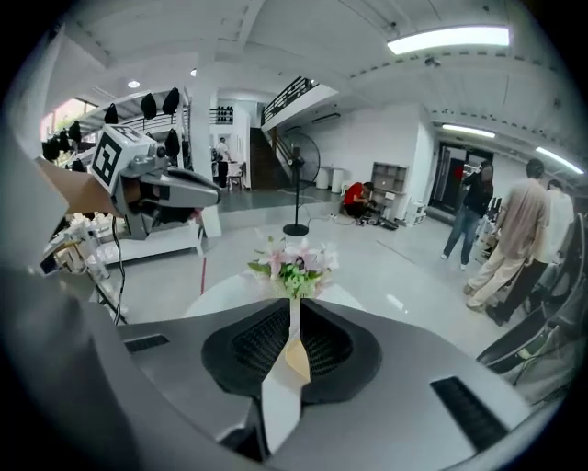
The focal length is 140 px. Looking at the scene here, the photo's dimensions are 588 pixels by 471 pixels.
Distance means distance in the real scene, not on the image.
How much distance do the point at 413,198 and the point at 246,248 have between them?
156.86 inches

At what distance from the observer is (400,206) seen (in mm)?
2792

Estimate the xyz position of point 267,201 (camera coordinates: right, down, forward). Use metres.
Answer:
(-0.576, -0.636, 2.858)

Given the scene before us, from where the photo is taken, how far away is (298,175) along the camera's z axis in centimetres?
183.8

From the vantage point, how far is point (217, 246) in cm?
180.9

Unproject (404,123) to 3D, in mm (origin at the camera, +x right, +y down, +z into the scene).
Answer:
(2450, -2410, 2169)

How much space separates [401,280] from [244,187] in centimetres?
428.9

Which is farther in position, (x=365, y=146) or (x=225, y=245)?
(x=365, y=146)

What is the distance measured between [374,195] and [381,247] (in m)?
1.751

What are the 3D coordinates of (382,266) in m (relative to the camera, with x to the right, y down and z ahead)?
(1.094, 0.438, 1.556)

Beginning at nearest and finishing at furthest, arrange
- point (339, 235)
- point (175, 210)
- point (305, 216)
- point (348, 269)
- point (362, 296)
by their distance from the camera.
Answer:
point (175, 210) < point (362, 296) < point (348, 269) < point (339, 235) < point (305, 216)

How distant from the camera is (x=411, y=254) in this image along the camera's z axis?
1774 millimetres

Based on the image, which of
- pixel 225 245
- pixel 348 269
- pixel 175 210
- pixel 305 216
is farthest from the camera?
pixel 305 216

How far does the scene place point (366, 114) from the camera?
2.851m

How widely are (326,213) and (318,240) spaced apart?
3.777ft

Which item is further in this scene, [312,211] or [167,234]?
[312,211]

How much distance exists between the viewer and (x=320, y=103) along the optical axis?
2812 millimetres

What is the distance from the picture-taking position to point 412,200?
9.387ft

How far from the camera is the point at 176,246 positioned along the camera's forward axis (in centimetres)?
139.1

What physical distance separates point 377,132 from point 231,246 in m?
4.110

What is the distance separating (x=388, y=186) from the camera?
9.537 ft

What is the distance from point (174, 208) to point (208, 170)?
1.957 metres
